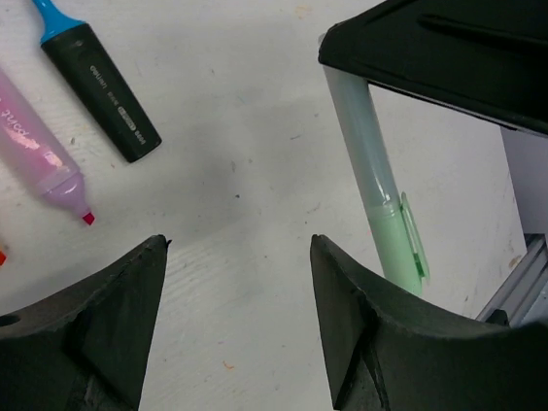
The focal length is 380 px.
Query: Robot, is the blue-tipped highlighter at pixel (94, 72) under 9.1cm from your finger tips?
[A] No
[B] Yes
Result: A
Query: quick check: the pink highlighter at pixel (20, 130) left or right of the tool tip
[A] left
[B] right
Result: A
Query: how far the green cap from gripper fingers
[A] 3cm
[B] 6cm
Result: B
